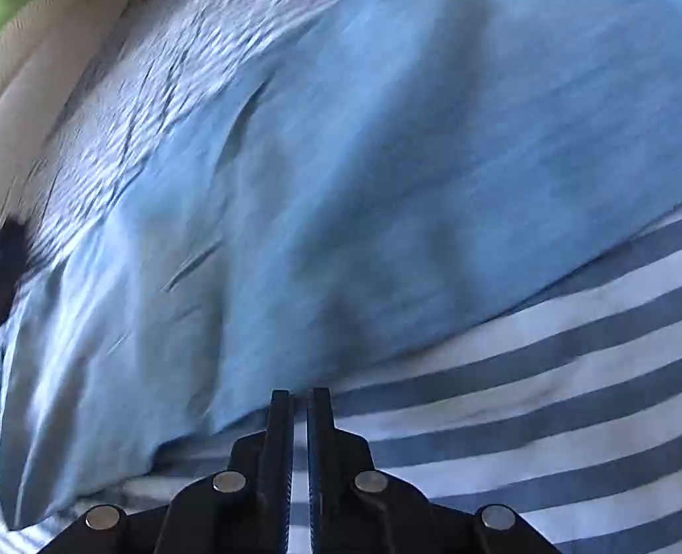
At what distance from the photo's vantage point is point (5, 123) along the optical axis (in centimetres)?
91.0

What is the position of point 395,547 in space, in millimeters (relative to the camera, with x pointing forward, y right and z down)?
(58, 11, 46)

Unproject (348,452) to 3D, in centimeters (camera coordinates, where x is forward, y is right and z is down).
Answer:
(8.9, 0.3, 4.1)

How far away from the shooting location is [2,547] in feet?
0.747

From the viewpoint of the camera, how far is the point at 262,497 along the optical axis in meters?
0.074

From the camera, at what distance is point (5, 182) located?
0.876 metres

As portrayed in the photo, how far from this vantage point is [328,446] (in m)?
0.091

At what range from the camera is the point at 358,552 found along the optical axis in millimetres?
63

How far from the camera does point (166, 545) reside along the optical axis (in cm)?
5.3

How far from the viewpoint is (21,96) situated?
0.996 m

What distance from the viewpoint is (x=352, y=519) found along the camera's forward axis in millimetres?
70
